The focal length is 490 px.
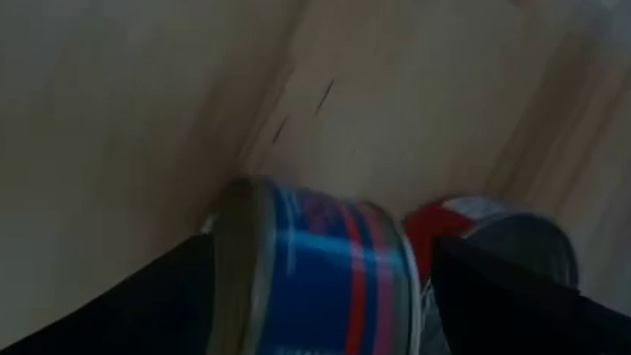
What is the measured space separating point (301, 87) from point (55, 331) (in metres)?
0.135

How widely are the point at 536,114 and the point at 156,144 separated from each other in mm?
169

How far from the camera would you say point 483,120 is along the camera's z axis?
0.221 meters

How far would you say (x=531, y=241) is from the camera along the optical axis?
0.206 m

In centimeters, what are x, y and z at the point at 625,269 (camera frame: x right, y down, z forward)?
(17.0, 5.1, 28.5)

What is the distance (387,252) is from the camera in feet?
0.419

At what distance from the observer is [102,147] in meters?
0.159

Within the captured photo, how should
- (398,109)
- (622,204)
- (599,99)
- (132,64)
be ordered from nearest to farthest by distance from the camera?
(132,64) → (398,109) → (599,99) → (622,204)

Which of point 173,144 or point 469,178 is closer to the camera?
point 173,144

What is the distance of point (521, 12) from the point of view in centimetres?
21.7

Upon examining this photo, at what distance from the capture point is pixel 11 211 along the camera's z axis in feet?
0.495

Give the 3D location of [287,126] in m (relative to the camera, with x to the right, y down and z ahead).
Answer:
(-0.011, -0.019, 0.184)

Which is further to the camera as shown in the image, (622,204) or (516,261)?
(622,204)

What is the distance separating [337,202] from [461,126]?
0.101m

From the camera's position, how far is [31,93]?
146 millimetres

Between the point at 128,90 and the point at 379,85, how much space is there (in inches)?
3.73

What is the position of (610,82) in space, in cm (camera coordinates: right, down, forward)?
(14.1, -4.6, 24.8)

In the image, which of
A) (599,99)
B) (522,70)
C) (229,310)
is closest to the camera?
(229,310)

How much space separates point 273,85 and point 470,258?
4.19 inches

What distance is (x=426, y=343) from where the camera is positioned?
0.643 ft

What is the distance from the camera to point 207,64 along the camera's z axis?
16.7cm

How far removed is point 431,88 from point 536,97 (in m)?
0.057

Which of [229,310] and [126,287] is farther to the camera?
[229,310]
